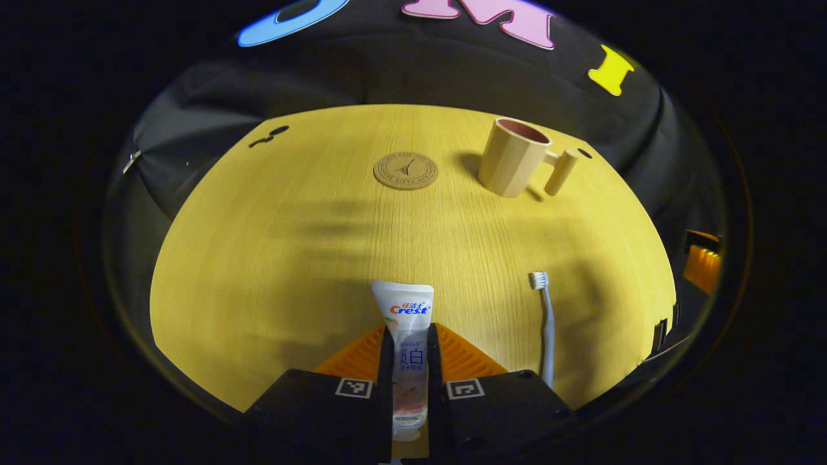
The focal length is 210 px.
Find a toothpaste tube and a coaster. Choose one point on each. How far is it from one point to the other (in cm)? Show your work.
Toothpaste tube: at (403, 299), depth ≈ 12.1 cm
Coaster: at (406, 170), depth ≈ 29.0 cm
Gap in the image plane ≈ 15.5 cm
Depth gap = 29.0 - 12.1 = 16.9 cm
Straight-line distance = √(gap in the image plane² + depth gap²) = √(15.5² + 16.9²) = 22.9 cm
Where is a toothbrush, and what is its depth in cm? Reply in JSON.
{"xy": [538, 278], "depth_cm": 20.0}
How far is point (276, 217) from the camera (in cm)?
22.6
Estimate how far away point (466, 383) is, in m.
0.063
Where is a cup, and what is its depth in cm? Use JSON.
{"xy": [518, 146], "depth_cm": 19.8}
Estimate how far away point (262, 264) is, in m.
0.188
